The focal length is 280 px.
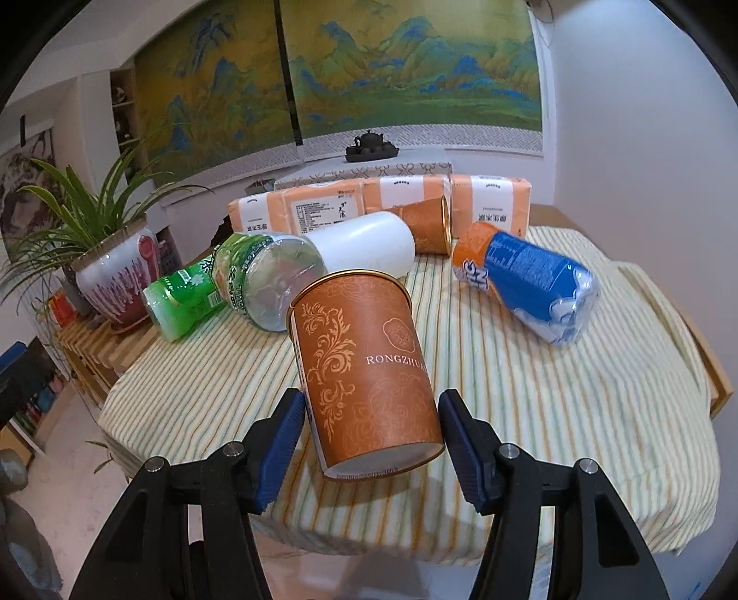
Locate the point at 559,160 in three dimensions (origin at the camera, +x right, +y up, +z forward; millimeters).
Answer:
(1111, 934, 1208)

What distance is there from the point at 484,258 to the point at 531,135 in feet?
5.432

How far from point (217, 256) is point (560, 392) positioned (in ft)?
1.024

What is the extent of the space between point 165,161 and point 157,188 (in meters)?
0.293

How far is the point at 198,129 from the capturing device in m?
1.449

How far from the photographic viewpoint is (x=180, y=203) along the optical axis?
1869 millimetres

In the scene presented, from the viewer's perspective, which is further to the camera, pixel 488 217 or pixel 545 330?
pixel 488 217

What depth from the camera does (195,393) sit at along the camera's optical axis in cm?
19.9

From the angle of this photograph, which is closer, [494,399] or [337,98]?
[494,399]

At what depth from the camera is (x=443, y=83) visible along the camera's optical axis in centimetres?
114.4

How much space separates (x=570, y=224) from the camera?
46.58 inches

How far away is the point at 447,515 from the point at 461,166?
5.712 feet

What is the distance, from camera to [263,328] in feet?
0.734

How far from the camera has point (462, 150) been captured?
54.41 inches

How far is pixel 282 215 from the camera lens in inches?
15.15

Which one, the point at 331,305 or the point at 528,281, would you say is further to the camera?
the point at 528,281

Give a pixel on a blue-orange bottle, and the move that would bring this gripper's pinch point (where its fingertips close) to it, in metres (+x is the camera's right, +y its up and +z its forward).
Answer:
(526, 277), offset (0.113, 0.067, 0.056)

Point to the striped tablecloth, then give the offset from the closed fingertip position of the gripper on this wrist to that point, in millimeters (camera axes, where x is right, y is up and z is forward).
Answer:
[554, 406], offset (121, -22, 25)

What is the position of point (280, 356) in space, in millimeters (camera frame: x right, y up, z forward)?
(-74, -31, 226)

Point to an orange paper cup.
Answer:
[369, 369]
